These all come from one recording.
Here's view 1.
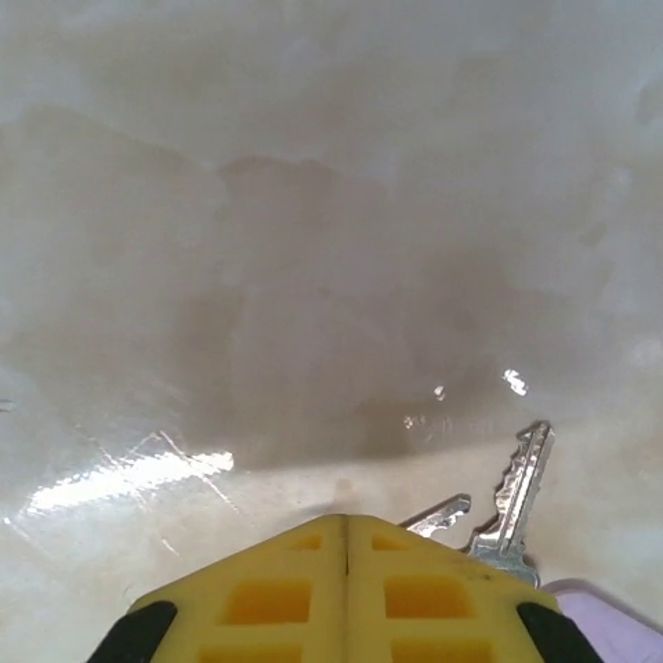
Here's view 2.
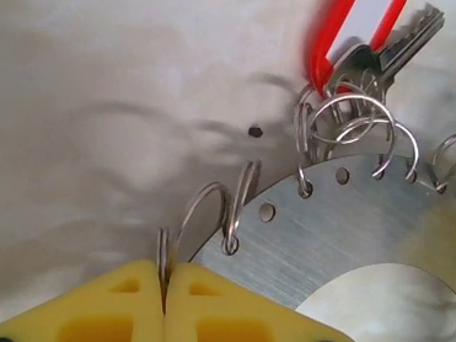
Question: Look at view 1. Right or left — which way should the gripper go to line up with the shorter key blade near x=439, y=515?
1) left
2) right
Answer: 2

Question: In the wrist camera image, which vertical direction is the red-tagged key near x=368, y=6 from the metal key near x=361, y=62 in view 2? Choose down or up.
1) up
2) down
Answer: 1

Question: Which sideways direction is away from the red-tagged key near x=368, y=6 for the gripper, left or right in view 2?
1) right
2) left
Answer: 2

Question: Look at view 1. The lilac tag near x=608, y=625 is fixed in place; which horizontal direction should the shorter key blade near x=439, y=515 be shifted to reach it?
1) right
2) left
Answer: 1

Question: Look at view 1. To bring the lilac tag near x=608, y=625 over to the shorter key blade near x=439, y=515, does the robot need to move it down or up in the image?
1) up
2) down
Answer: 1

